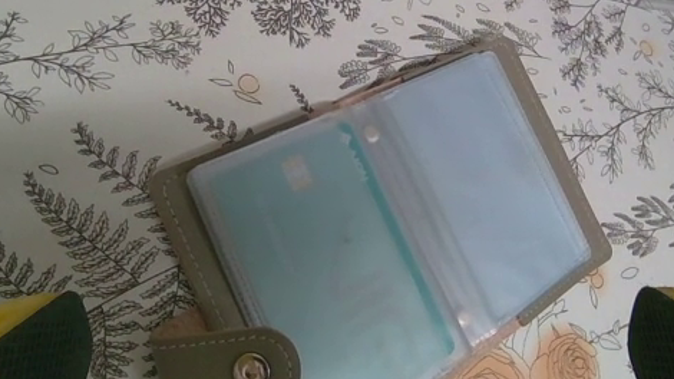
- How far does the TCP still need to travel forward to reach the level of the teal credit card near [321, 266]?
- 6.7 centimetres forward.
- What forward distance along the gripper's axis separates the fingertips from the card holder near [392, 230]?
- Looks like 8.3 centimetres.
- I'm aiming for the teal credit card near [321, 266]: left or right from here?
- I'd say left.
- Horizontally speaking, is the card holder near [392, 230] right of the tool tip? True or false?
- true
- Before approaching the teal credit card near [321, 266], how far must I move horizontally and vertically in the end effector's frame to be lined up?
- It's 1.0 centimetres left and 4.7 centimetres down in the gripper's frame.
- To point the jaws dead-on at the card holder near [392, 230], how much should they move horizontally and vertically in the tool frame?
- In the end effector's frame, pointing the fingers straight at the card holder near [392, 230] calls for a shift of 1.3 centimetres right and 4.6 centimetres down.
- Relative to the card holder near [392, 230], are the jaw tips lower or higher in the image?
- The jaw tips are lower in the image.
